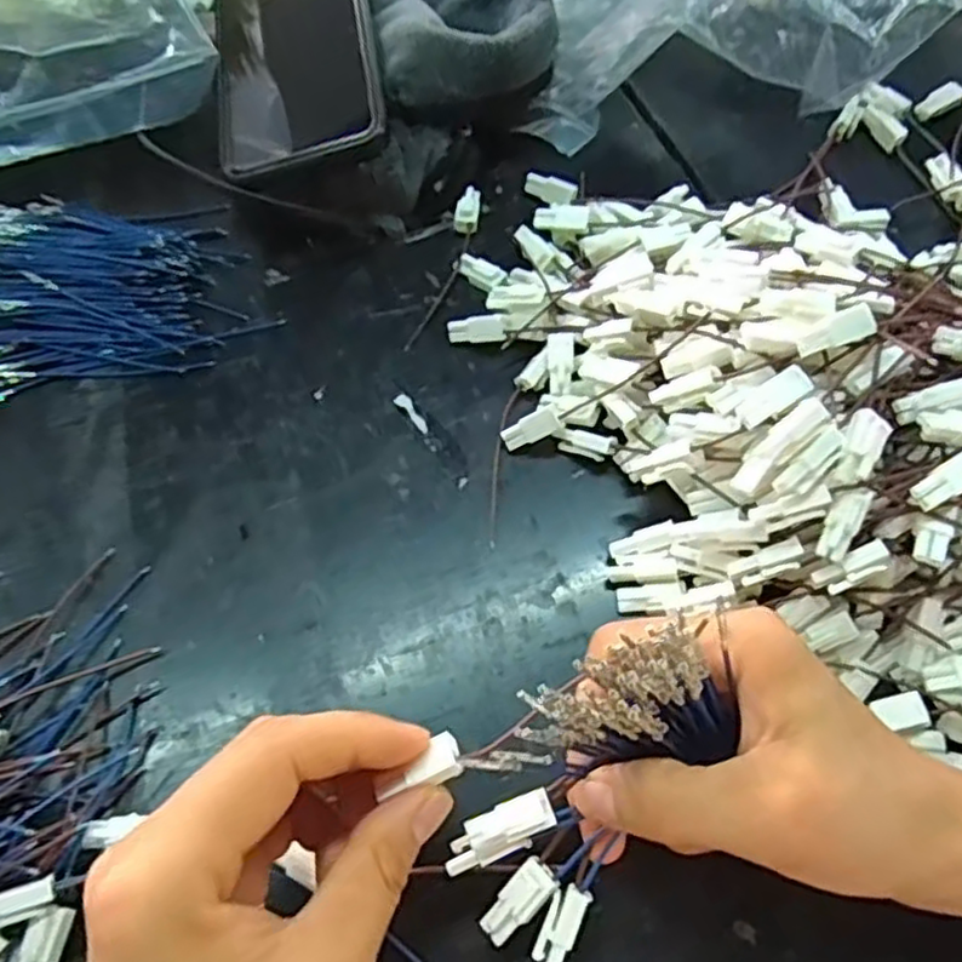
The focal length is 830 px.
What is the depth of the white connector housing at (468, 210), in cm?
39.2
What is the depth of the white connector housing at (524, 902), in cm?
23.9
